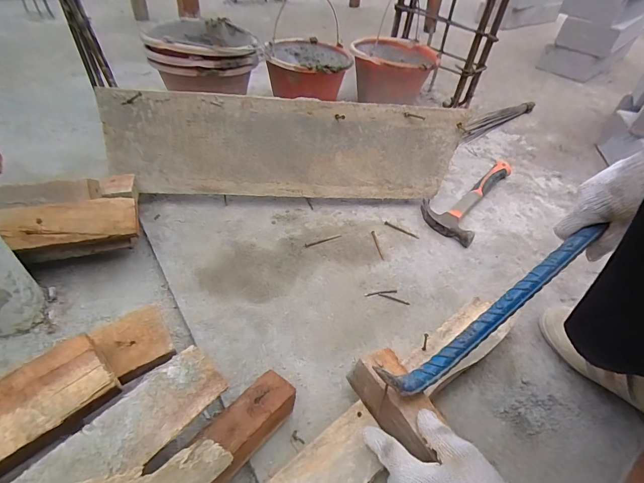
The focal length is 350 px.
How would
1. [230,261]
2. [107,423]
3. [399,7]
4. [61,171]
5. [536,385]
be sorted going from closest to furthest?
1. [107,423]
2. [536,385]
3. [230,261]
4. [61,171]
5. [399,7]

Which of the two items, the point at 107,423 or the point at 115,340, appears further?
the point at 115,340

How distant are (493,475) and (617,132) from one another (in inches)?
39.62

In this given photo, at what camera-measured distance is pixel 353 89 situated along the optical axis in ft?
3.64

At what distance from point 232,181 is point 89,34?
310 millimetres

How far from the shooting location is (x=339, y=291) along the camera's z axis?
0.55m

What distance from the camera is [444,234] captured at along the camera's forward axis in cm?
66.4

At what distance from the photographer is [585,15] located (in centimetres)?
118.4

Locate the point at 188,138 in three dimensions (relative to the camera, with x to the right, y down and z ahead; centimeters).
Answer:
(-23.8, -18.3, 62.3)

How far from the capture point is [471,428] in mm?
419

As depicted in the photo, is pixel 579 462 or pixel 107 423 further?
pixel 579 462

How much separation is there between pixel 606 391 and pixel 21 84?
1.58m

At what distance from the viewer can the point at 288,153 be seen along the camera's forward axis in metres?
0.65

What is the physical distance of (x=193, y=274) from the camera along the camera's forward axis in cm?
55.0

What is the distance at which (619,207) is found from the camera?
391 mm

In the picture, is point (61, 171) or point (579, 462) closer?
point (579, 462)

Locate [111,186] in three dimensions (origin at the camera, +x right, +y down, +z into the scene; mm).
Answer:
(-357, -93, 592)

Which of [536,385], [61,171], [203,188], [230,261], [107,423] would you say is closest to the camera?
[107,423]

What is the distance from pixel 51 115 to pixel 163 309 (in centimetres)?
75.9

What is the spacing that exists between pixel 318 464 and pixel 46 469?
0.761 ft

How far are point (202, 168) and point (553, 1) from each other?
7.093 feet

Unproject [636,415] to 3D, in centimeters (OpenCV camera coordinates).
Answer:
(39.9, 22.0, 44.2)

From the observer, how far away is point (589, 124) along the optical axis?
1.05 m
